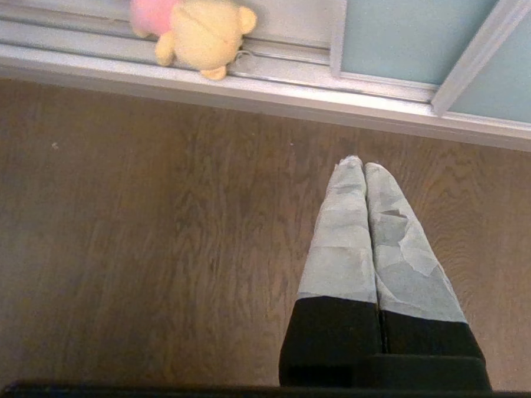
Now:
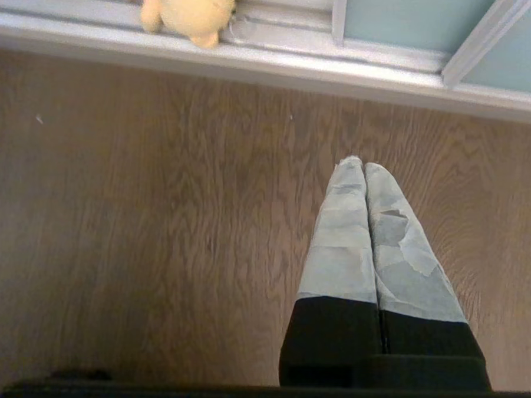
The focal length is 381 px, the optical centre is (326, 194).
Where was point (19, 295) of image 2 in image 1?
[24, 314]
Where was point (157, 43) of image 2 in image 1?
[170, 75]
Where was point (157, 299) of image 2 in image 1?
[160, 318]
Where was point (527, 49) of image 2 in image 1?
[506, 79]
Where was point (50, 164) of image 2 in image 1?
[62, 187]
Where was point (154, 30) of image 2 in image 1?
[167, 64]
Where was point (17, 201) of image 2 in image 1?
[29, 223]
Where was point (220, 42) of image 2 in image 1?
[227, 74]
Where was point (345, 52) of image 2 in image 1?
[342, 84]
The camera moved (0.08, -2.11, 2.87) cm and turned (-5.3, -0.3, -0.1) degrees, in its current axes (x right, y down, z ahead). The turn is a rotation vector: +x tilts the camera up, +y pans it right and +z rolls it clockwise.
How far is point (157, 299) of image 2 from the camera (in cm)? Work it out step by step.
In image 1: (160, 318)
Lens distortion: small
Without the rotation = (160, 318) rotated by (5.3, 0.3, 0.1) degrees = (166, 280)
Disparity in y = 280 - 299 = -19 px
Pixels from centre = 280 - 194 = 86 px
Depth = (focal length * move down - pixels from centre * move ahead) / disparity = (381 * (-2.11) - 86 * 2.87) / (-19) = (-803.91 - 246.82) / (-19) = -1050.73 / (-19) = 55.3 cm
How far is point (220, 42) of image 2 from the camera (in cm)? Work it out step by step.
In image 1: (227, 74)
Lens distortion: small
Without the rotation = (227, 74) rotated by (5.3, 0.3, 0.1) degrees = (226, 34)
Disparity in y = 34 - 42 = -8 px, too small to triangulate
Depth: about 52.7 cm
